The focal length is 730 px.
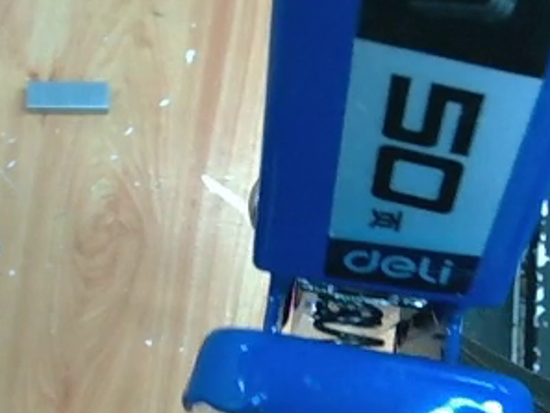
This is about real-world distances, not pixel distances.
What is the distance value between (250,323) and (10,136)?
0.447ft

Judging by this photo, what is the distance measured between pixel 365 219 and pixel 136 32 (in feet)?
0.94

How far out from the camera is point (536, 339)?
1.137 ft

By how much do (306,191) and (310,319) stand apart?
21 mm

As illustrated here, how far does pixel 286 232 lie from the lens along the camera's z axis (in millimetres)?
75

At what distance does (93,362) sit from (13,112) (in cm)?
11.8

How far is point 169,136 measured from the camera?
330 millimetres

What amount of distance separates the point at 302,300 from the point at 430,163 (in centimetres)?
2.5

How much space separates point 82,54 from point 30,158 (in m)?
0.06

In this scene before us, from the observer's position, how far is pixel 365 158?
2.65 inches

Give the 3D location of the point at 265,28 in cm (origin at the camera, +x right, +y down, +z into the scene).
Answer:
(-0.5, -8.5, 35.1)

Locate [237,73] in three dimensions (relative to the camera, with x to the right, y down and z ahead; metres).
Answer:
(-0.018, -0.062, 0.343)

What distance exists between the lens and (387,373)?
6.9cm

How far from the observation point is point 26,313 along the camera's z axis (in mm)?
300

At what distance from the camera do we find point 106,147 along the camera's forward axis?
0.32m

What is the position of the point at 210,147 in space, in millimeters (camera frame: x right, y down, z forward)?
(-30, -27, 332)

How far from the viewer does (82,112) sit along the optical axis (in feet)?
1.05

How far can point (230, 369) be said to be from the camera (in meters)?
0.07

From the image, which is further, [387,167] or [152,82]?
[152,82]

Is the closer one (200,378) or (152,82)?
(200,378)
